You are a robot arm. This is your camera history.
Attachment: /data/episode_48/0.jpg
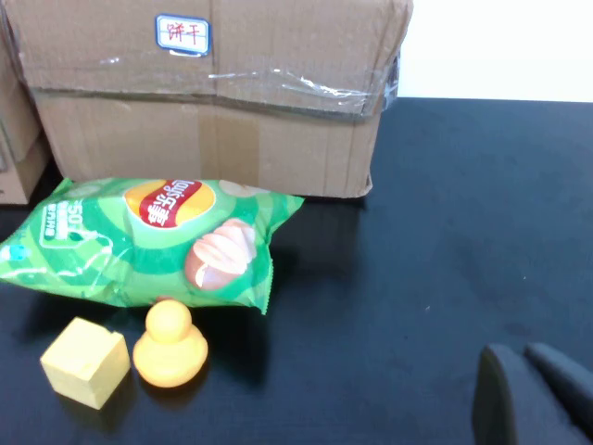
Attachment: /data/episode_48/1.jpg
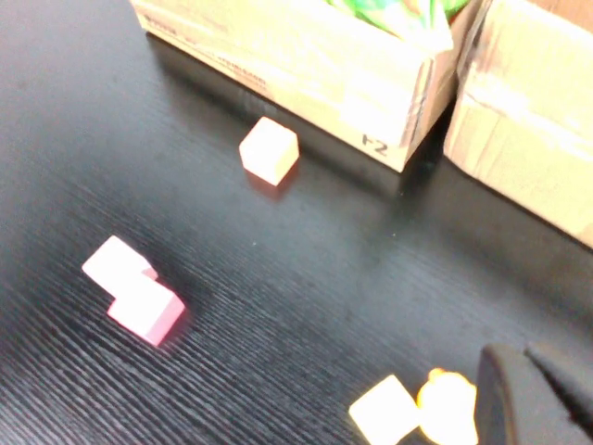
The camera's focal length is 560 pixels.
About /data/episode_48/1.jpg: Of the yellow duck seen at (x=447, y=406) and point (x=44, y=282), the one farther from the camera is point (x=44, y=282).
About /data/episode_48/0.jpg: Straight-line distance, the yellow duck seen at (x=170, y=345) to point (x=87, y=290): 3 inches.
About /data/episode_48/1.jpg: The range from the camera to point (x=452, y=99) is 20 inches.
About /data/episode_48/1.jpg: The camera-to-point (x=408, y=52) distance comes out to 14 inches.
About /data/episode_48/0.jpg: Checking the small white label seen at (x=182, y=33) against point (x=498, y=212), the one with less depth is the small white label seen at (x=182, y=33).
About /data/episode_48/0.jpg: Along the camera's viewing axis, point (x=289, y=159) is 19 inches out.
